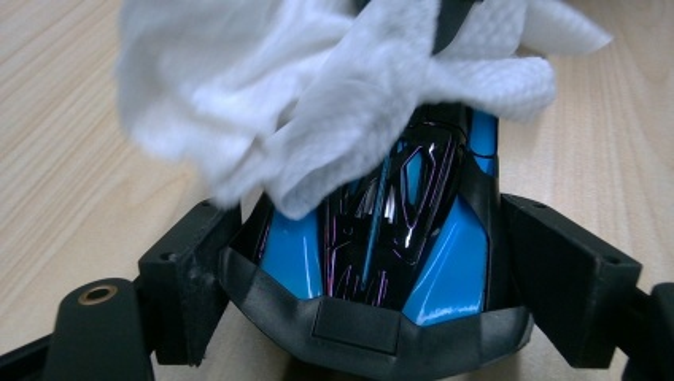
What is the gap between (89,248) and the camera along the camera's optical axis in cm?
12.1

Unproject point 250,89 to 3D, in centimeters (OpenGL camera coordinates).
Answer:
(-2.0, 2.3, -7.8)

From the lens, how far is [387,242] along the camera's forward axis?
7.5cm

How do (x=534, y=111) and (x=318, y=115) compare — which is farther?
(x=534, y=111)

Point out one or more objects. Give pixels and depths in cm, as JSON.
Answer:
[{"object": "toy car", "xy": [398, 245], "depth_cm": 7.5}]

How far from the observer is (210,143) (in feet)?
0.24

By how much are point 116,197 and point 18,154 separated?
57 millimetres

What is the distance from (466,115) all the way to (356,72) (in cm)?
3.4

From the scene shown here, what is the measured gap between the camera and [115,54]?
0.579 feet

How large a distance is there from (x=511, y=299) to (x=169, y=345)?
0.225ft

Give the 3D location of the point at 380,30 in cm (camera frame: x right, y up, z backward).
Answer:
(0.9, 3.4, -7.2)

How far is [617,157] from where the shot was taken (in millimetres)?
123

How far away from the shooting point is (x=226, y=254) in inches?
2.96

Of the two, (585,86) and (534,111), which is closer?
(534,111)

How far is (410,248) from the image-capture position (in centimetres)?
7.4

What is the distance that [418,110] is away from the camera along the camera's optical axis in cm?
8.7

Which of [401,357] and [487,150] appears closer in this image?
[401,357]
